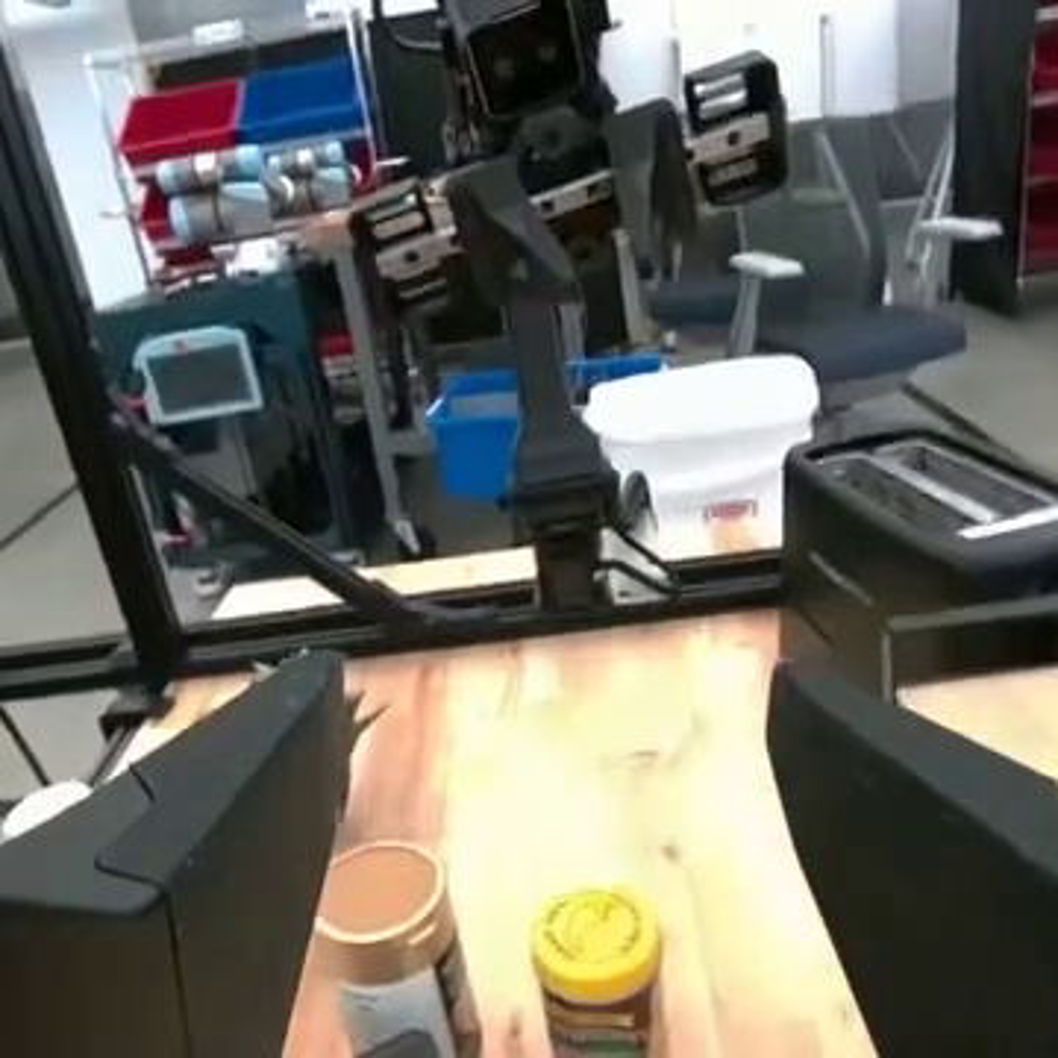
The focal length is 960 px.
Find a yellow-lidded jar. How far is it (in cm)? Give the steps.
Location: (598, 924)
Endpoints: (536, 972), (656, 972)
Span in the image = 656 - 536 = 120 px
Real span ~ 4.4 cm
Distance = focal length * real span / span in the image = 960 * 4.4 / 120 = 35.2 cm
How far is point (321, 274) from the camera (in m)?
2.830
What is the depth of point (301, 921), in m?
0.087
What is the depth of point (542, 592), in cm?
81.1
